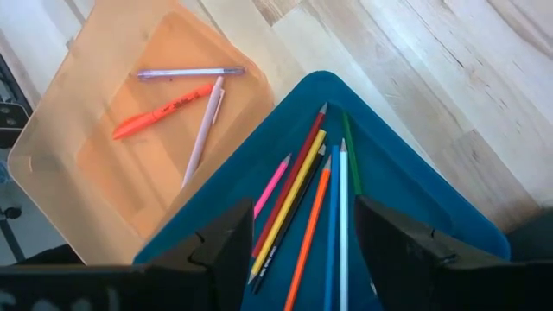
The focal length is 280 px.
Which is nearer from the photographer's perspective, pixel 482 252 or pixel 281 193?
pixel 482 252

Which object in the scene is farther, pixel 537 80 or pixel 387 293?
pixel 537 80

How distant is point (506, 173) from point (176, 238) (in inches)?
11.97

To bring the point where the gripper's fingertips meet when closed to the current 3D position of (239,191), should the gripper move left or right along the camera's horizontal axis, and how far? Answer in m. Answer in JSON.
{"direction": "left", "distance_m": 0.049}

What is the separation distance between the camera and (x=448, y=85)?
245 millimetres

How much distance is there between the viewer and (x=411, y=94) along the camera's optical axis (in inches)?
9.98

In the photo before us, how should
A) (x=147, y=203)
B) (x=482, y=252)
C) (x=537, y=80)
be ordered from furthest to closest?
(x=147, y=203), (x=537, y=80), (x=482, y=252)

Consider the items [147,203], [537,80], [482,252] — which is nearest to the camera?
[482,252]

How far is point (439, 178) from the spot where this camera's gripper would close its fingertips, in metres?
0.126

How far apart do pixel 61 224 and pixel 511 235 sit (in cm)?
42.1

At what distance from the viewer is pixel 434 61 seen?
0.248m

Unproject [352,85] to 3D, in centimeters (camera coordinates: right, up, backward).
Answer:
(7.2, 6.9, -26.7)

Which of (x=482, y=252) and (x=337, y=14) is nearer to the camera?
(x=482, y=252)

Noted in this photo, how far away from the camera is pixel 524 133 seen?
0.231m

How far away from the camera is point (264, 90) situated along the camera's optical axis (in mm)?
288

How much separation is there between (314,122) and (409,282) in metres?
0.215

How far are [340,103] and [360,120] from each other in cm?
2.5

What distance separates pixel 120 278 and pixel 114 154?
0.357 metres

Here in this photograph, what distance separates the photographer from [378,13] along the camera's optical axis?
0.259 metres

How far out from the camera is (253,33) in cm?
29.2

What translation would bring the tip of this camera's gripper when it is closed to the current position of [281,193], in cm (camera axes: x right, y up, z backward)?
(-0.6, -1.7, -17.3)

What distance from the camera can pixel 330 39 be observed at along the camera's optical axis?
0.892ft

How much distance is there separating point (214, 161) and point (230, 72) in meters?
0.097

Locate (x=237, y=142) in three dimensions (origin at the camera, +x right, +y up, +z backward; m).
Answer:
(-0.041, 0.015, -0.297)

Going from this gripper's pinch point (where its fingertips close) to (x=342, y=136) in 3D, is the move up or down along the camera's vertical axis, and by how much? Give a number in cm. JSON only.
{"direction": "up", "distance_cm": 3.8}

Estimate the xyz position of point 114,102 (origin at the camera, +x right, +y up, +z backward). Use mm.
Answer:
(-198, 67, -341)

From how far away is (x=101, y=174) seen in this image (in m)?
0.349
